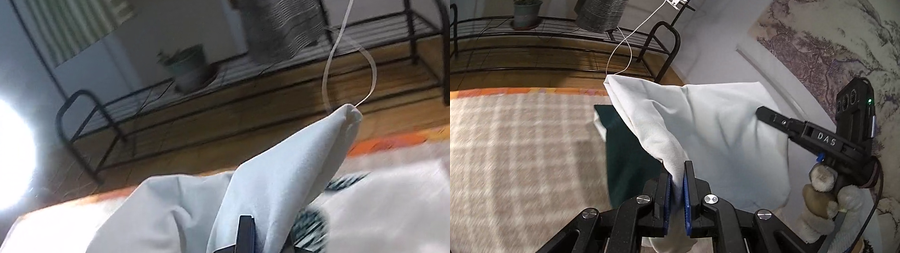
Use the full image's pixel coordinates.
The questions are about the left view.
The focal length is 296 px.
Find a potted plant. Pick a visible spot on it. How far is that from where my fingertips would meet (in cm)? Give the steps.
Where the fingertips would meet: pixel (259, 225), depth ≈ 12.9 cm
Potted plant: pixel (188, 63), depth ≈ 94.4 cm
Forward = object depth - fingertip depth = 94.4 - 12.9 = 81.5 cm
Right of the fingertips ≈ -23.1 cm
Down from the fingertips ≈ -30.8 cm
Straight-line distance = √(forward² + right² + down²) = √(81.5² + (-23.1)² + (-30.8)²) = 90.1 cm
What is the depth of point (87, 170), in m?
1.174
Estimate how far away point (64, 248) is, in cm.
42.8
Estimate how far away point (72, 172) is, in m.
1.454
